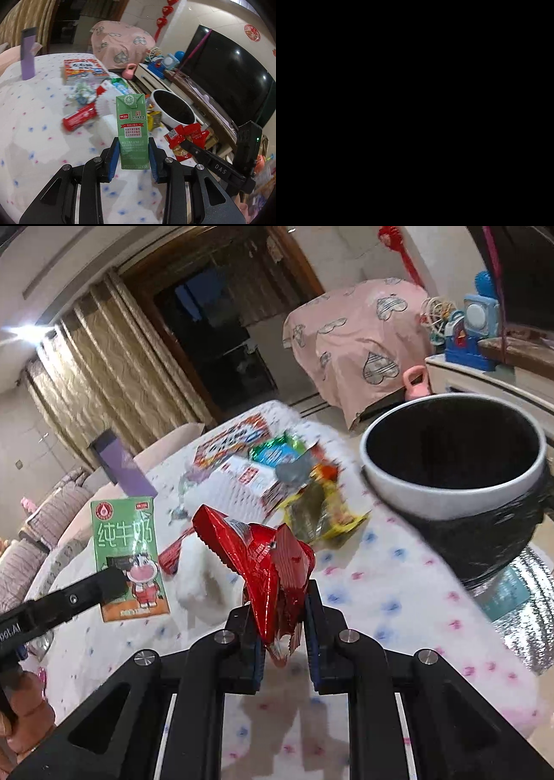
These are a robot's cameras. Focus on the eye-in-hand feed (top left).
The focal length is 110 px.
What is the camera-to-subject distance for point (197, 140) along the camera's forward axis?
159 mm

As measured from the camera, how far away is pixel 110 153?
0.283ft

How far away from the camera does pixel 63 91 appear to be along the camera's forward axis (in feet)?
0.861

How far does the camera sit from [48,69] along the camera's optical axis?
1.023ft

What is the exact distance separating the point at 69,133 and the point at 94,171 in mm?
163

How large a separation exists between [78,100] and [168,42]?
5.508ft

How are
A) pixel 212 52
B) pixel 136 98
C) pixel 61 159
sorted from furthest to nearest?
pixel 212 52
pixel 61 159
pixel 136 98

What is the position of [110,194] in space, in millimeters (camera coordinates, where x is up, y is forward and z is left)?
(-136, 137, 36)

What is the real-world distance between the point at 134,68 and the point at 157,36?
26.87 inches

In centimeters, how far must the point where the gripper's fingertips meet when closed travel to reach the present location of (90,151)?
10.1

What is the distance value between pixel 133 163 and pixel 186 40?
1645mm

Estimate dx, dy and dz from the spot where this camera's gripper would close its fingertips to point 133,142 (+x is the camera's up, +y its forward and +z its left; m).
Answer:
(0.004, -0.025, -0.002)

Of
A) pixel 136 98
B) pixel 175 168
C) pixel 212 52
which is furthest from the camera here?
pixel 212 52

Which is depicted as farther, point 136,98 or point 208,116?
point 208,116

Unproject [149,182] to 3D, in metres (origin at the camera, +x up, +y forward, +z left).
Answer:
(-0.136, 0.174, -0.033)

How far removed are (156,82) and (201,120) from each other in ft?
2.149

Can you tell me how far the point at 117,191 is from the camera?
14.5 cm

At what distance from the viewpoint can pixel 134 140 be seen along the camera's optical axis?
106 millimetres

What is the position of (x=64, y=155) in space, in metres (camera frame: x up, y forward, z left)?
(-0.077, 0.154, 0.123)

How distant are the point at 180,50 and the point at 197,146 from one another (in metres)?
1.542

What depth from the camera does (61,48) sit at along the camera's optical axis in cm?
190.7

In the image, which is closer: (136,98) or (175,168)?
(175,168)

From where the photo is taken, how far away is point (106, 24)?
1366mm

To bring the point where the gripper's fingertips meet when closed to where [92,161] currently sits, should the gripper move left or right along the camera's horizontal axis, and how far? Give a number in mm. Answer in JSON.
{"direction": "left", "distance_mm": 31}

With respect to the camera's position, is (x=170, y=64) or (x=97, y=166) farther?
(x=170, y=64)

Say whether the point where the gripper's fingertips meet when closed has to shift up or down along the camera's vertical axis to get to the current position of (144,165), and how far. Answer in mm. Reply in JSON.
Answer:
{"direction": "down", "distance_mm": 21}

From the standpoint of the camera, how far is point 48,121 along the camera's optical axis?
183mm
